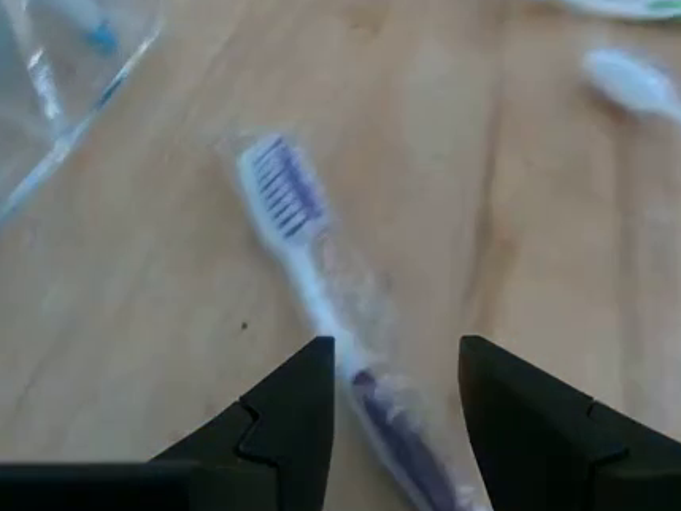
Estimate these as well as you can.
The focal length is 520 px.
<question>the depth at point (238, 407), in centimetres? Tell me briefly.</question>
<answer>7.3 centimetres.</answer>
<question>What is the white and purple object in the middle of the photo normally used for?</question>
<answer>It is used for brushing teeth.</answer>
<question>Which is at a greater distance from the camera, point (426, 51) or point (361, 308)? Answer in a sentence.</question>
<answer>I'd go with point (426, 51).</answer>
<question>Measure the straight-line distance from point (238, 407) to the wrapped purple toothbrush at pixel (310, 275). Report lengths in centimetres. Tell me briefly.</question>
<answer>Close to 5.9 centimetres.</answer>
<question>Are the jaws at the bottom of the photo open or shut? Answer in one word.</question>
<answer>Open</answer>
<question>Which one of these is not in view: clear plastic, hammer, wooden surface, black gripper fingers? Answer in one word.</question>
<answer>Hammer</answer>
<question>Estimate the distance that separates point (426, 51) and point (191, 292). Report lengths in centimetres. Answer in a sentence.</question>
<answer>That's roughly 12.4 centimetres.</answer>
